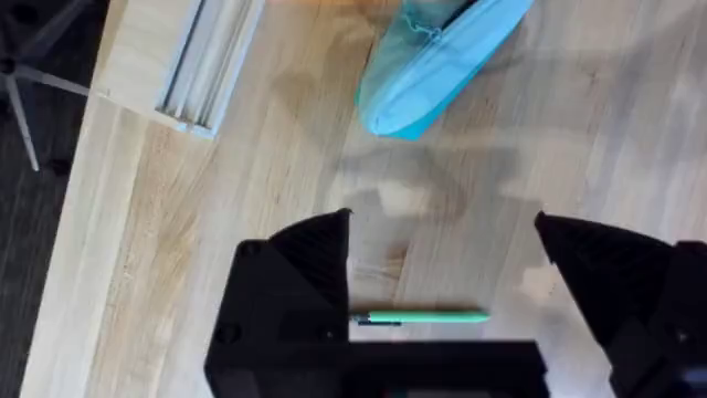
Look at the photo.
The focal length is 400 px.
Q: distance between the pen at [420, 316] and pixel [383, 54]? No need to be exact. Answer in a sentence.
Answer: The 3D distance between the pen at [420, 316] and pixel [383, 54] comes to 0.25 m.
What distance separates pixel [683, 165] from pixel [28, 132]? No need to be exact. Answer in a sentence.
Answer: Between pixel [683, 165] and pixel [28, 132], the distance is 1.71 m.
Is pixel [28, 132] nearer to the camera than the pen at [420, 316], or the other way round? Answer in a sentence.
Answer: Of the pen at [420, 316] and pixel [28, 132], the shallower in depth is the pen at [420, 316].
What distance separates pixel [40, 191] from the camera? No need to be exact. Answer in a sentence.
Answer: Looking through the camera, pixel [40, 191] is about 1.50 m away.
